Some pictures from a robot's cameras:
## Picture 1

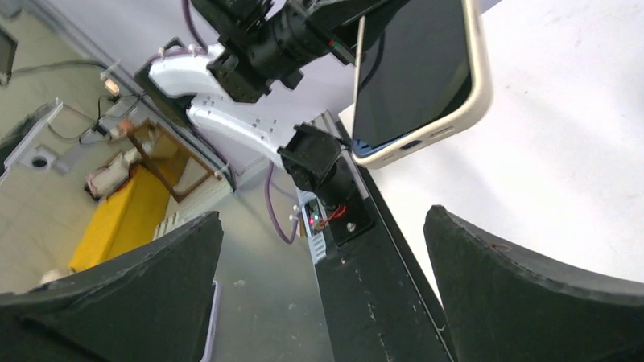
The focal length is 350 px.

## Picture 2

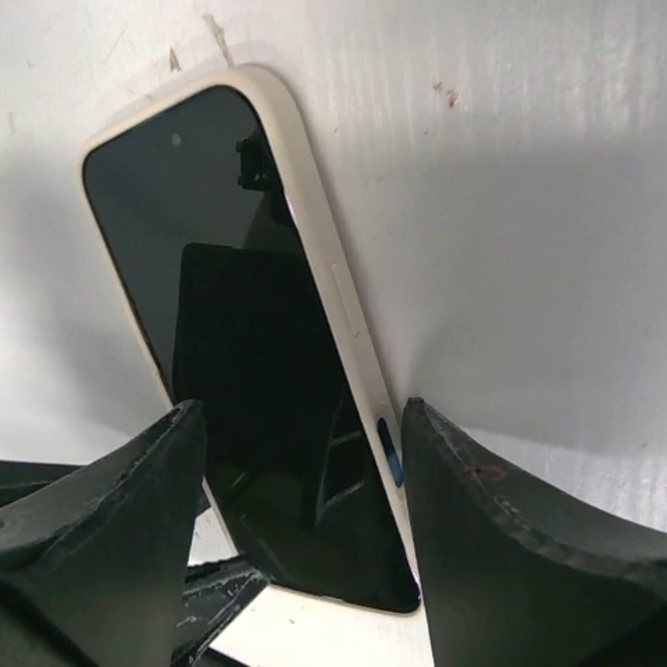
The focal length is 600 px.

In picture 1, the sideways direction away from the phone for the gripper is left.
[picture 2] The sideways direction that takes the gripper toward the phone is left.
